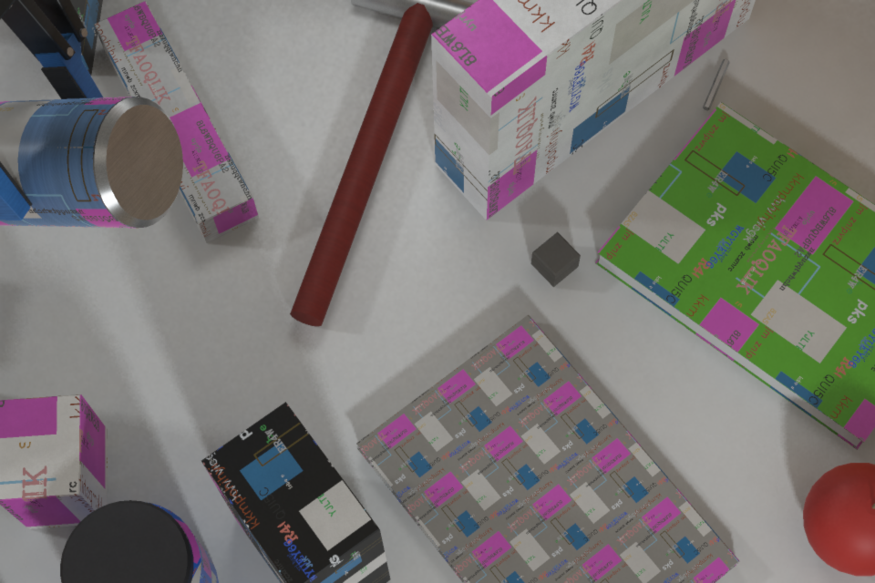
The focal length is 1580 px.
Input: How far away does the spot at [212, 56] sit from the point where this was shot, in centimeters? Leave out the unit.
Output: 123.6
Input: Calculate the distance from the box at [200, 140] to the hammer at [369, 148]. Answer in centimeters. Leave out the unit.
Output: 12.5
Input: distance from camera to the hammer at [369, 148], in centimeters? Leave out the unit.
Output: 117.8
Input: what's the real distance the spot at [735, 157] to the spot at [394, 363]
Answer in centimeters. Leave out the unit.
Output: 29.7
